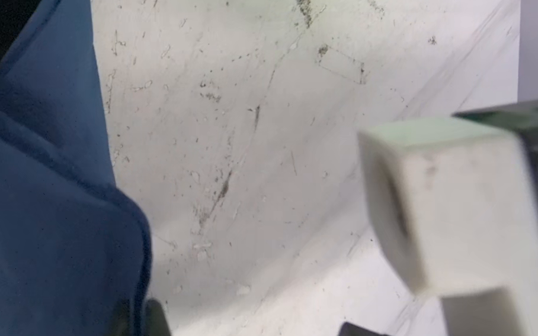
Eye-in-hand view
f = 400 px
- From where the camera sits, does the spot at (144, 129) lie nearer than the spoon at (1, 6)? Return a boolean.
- False
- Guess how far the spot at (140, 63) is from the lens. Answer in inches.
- Roughly 6.0 in
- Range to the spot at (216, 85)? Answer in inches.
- Roughly 7.4 in
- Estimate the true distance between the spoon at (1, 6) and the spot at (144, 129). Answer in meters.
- Roughly 0.073 m
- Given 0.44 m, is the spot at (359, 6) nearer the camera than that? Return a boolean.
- True
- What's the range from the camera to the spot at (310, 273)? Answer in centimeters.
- Roughly 26.6 cm
